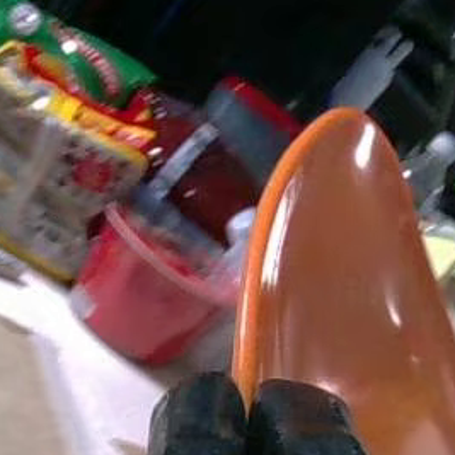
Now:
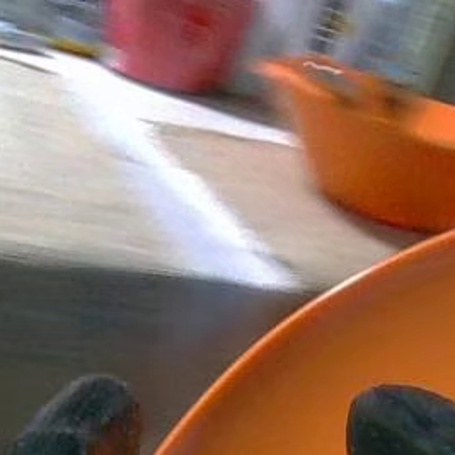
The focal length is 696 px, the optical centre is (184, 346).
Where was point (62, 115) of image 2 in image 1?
[42, 450]
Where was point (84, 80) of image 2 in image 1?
[56, 352]
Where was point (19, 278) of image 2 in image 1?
out of view
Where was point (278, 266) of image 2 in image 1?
out of view
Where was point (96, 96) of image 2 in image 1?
[69, 391]
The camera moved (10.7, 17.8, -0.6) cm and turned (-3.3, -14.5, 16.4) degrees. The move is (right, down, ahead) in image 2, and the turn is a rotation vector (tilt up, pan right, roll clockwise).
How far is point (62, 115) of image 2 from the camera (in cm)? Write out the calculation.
In image 1: (42, 450)
Lens distortion: small
Corrected for the turn = (42, 450) rotated by (3.3, 14.5, -16.4) degrees = (247, 419)
Shift in y = 419 - 115 = 304 px
Pixels from centre = 419 - 346 = 73 px
Depth = (focal length · move down - pixels from centre · move ahead) / shift = (696 · 17.8 - 73 · (-0.6)) / 304 = (12388.8 - (-43.8)) / 304 = 12432.6 / 304 = 40.9 cm
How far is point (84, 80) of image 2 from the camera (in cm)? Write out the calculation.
In image 1: (56, 352)
Lens distortion: small
Corrected for the turn = (56, 352) rotated by (3.3, 14.5, -16.4) degrees = (232, 323)
Shift in y = 323 - 80 = 243 px
Pixels from centre = 323 - 346 = -23 px
Depth = (focal length · move down - pixels from centre · move ahead) / shift = (696 · 17.8 - (-23) · (-0.6)) / 243 = (12388.8 - 13.8) / 243 = 12375 / 243 = 50.9 cm
